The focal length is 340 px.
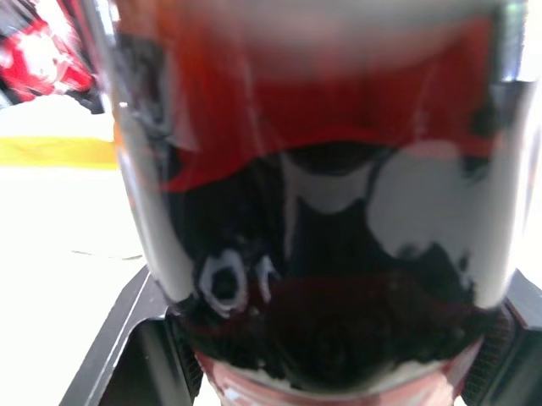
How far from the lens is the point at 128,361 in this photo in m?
0.057

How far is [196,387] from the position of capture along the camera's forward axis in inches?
2.75

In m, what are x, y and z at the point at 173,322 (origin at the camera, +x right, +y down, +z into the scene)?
(-0.017, 0.022, 0.062)

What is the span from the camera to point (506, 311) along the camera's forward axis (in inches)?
2.38

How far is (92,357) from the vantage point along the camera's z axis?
0.184 feet

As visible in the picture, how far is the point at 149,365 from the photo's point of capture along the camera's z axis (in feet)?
0.202

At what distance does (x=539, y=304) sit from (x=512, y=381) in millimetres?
15

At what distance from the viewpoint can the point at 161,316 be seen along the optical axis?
0.060 metres

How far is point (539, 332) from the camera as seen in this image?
0.183 feet

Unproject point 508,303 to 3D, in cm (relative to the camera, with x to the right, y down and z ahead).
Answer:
(4.5, 1.9, 6.1)

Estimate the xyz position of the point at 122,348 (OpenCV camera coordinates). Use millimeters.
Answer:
(-24, 25, 56)

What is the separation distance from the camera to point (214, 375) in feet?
0.212

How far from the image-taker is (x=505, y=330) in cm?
6.0

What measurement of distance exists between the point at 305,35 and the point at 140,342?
0.188ft
